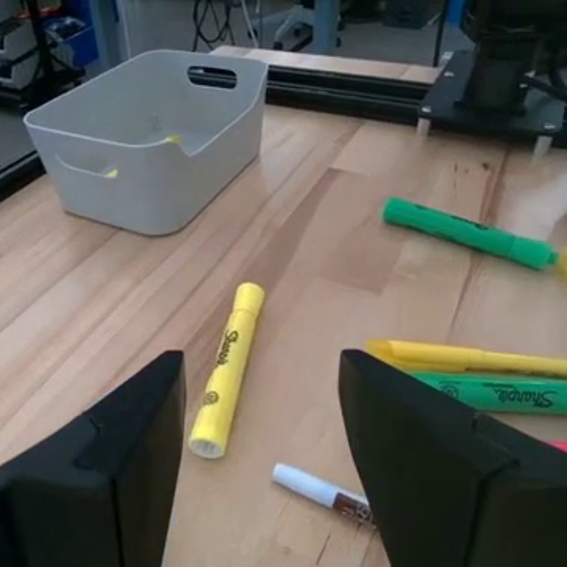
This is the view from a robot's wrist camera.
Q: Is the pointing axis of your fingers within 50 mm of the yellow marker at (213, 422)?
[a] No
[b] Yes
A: [a] No
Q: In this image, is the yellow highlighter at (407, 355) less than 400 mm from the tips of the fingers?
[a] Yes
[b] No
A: [a] Yes
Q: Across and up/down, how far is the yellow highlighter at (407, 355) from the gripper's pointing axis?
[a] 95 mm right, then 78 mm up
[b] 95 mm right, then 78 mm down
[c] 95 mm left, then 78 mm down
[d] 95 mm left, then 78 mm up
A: [b] 95 mm right, then 78 mm down
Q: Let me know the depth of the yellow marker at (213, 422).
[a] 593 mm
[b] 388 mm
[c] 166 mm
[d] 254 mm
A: [d] 254 mm
